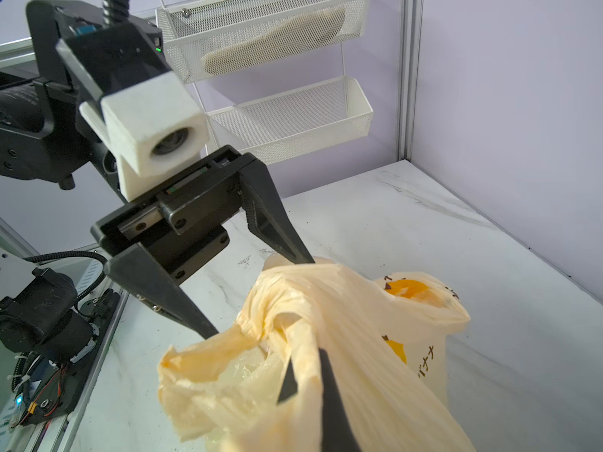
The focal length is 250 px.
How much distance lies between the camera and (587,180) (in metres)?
0.321

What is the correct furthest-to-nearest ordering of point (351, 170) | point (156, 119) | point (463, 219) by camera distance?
point (351, 170) → point (463, 219) → point (156, 119)

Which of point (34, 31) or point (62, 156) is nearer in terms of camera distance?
point (34, 31)

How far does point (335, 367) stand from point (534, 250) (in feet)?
1.641

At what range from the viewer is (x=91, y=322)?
46.7 centimetres

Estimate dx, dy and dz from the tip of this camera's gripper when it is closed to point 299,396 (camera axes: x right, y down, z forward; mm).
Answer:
(-1, -4, -25)

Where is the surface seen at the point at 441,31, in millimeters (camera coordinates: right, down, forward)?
(274, -357, 480)

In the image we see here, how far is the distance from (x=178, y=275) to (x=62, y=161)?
4.83 inches

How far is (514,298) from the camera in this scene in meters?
0.354

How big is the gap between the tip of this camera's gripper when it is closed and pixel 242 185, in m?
0.121

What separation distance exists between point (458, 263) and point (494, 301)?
0.235ft

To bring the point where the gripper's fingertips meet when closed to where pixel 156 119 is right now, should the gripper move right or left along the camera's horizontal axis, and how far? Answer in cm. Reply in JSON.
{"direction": "left", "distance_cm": 5.6}

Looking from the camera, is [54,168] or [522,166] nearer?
[54,168]

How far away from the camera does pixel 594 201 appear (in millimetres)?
321

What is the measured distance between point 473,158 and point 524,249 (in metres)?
0.184

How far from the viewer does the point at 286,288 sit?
11.1 centimetres

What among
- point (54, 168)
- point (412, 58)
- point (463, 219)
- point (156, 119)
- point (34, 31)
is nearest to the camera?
point (156, 119)

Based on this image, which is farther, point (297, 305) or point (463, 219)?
point (463, 219)

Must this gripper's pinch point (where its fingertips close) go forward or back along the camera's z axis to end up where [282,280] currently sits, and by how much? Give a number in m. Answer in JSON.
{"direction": "forward", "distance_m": 0.020}

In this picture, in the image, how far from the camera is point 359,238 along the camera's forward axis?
50.2 centimetres

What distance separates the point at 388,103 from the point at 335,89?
0.524 ft

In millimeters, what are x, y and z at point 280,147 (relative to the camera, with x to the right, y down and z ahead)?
(-40, -141, 484)

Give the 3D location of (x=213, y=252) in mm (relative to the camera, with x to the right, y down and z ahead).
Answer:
(-70, 20, 204)

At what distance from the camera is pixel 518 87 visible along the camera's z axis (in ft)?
1.221

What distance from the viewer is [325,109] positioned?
1.892 feet

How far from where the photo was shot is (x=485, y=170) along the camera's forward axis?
0.470 m

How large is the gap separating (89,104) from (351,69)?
590 millimetres
